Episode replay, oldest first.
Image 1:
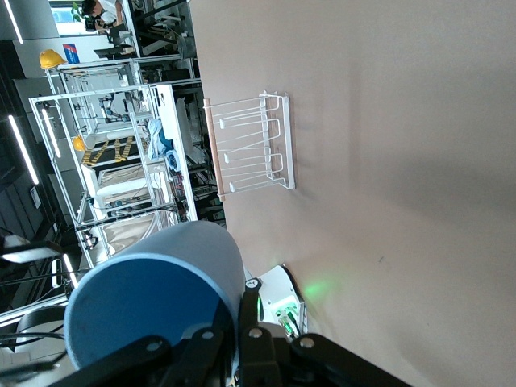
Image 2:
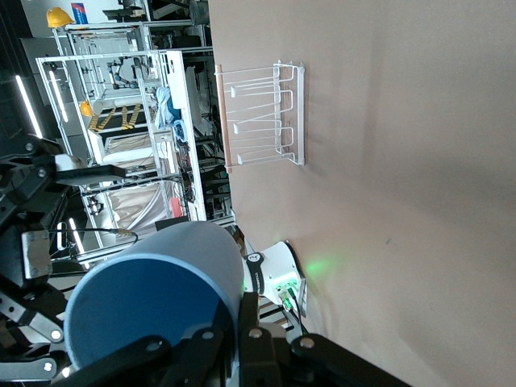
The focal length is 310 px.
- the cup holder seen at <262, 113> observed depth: 34.8 in
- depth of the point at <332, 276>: 29.0 in
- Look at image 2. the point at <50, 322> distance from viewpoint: 12.0 in
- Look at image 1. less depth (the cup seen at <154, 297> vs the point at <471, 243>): the cup seen at <154, 297>
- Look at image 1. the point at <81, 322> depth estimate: 5.7 in
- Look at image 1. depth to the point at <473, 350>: 15.9 in
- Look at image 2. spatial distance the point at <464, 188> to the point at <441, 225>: 2.5 in
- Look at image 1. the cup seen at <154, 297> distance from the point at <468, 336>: 16.5 in
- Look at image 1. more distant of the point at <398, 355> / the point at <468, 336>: the point at <398, 355>
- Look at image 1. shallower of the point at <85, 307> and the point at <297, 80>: the point at <85, 307>
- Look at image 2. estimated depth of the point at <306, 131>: 27.6 in
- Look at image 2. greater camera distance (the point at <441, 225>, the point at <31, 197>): the point at <441, 225>
